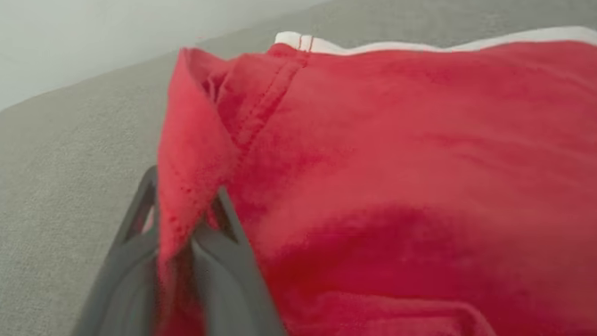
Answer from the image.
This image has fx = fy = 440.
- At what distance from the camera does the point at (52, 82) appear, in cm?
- Roughly 67.9 cm from the viewpoint.
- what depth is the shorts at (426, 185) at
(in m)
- Estimated at 0.154 m.
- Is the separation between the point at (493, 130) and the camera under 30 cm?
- Yep.
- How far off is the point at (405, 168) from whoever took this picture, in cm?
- Roughly 16.3 cm from the viewpoint.
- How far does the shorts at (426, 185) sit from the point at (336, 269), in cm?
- Roughly 4.0 cm.
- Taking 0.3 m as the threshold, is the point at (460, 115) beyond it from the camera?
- Nope.
